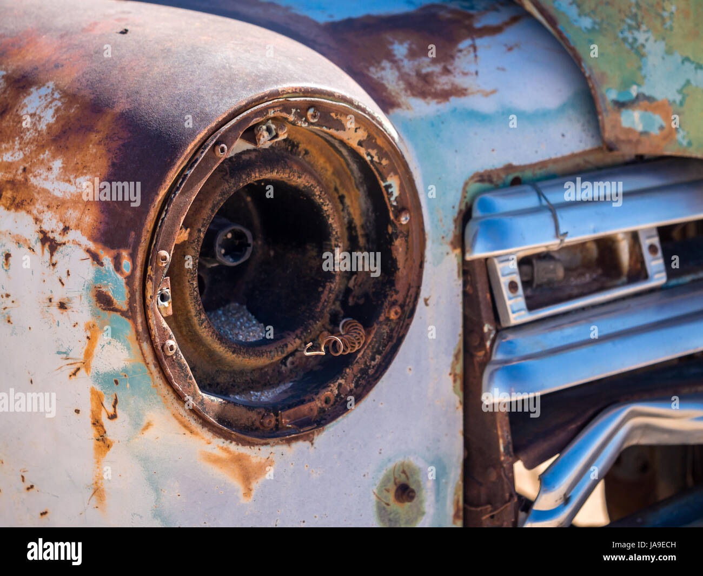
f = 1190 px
| the rusted metal rim near (x=378, y=325) ↔ the small metal spring near (x=342, y=339) distance (mm) | 28 |
| pixel (x=320, y=292) ↔ pixel (x=416, y=64) distance (mm) | 165 |
| pixel (x=164, y=428) ↔ pixel (x=556, y=94) distance (mm) | 347 |
| camera range to the small metal spring near (x=342, y=339) (mm) | 715 |
| range to the rusted metal rim near (x=378, y=325) (mm) | 731 |
| camera-to-pixel (x=556, y=94) distance (mm) | 794 |
| further back: pixel (x=416, y=64) or pixel (x=164, y=428) | pixel (x=416, y=64) |
| pixel (x=320, y=292) depth value (mm) | 721 |
